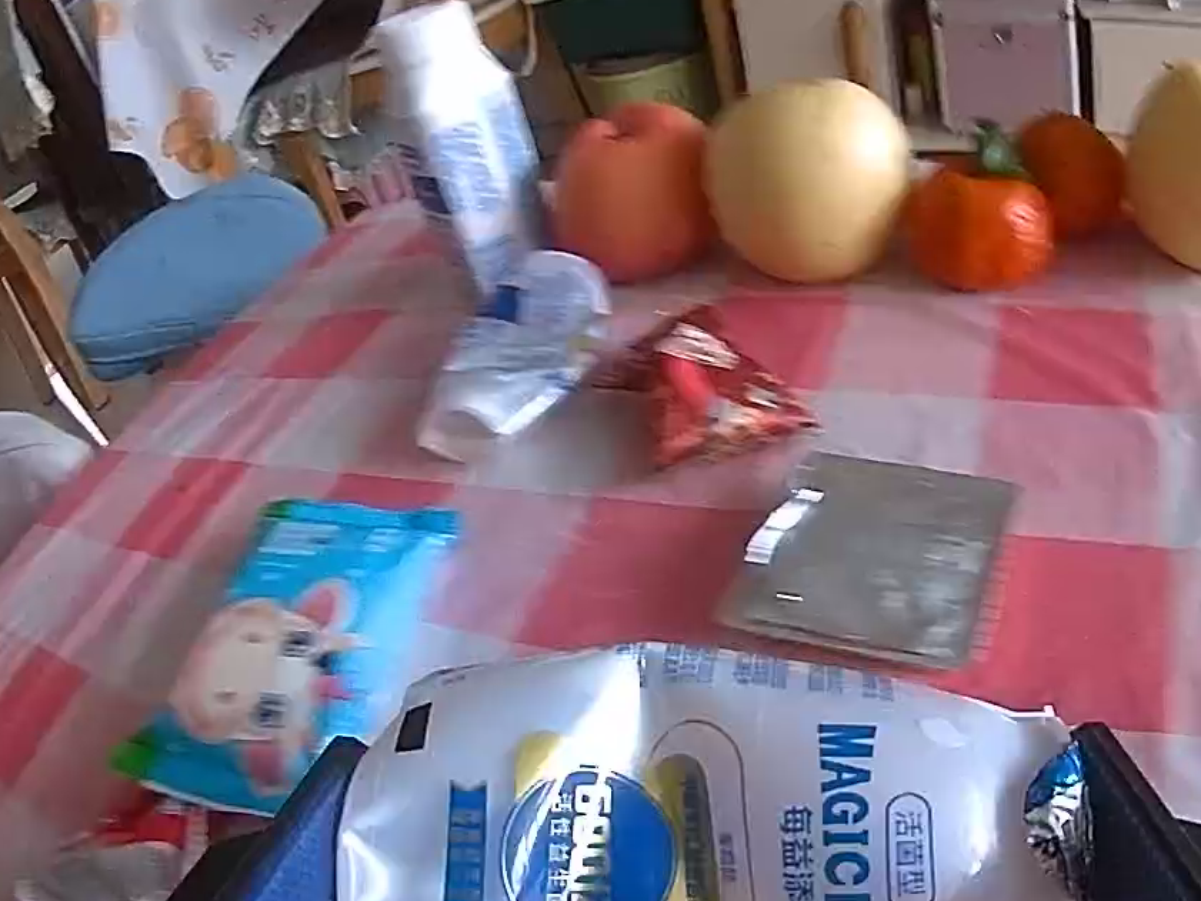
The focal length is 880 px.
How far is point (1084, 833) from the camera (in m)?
0.10
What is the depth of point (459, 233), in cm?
35.4
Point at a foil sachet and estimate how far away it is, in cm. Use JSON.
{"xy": [873, 556], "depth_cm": 21.4}
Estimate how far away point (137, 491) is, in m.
0.34
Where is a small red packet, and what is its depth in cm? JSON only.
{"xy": [704, 406], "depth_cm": 26.4}
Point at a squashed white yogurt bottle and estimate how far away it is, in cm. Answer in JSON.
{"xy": [704, 856], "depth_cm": 9.7}
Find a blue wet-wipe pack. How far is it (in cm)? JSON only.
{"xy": [304, 656], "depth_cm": 21.0}
